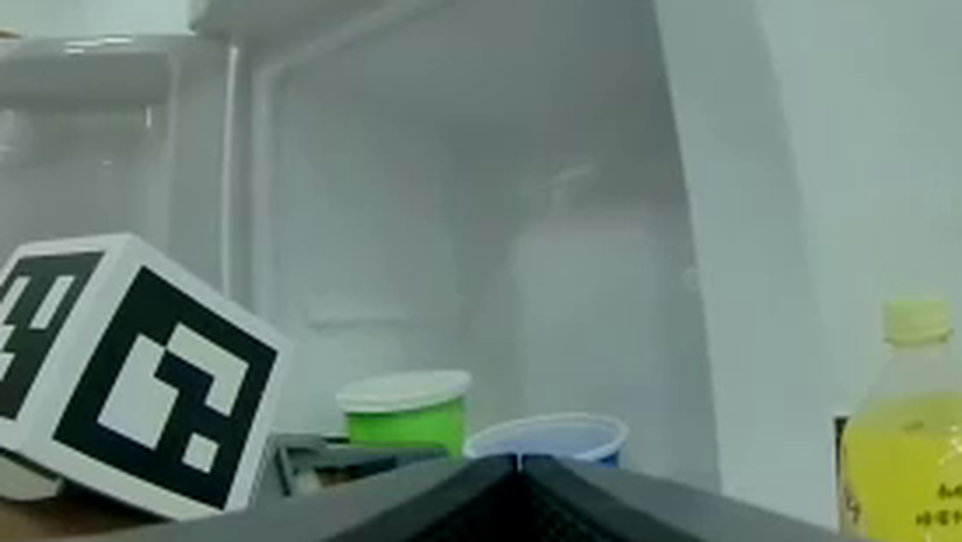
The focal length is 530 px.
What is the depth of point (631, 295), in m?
0.329
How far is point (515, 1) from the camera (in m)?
0.236
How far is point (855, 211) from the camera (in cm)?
33.6
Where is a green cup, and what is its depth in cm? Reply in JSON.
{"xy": [411, 407], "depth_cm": 24.2}
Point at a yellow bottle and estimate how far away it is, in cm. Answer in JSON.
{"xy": [939, 480], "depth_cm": 14.7}
